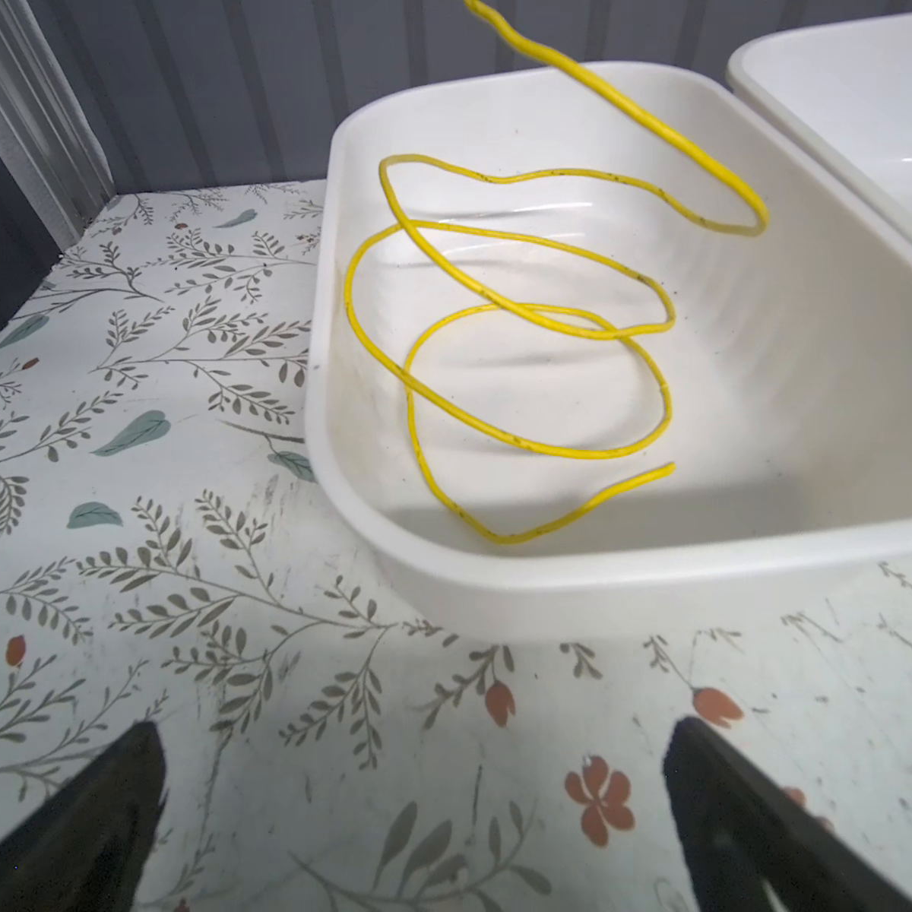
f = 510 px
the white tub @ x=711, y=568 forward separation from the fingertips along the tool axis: 11 millimetres
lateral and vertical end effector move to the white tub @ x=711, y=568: Right 54 millimetres, up 30 millimetres
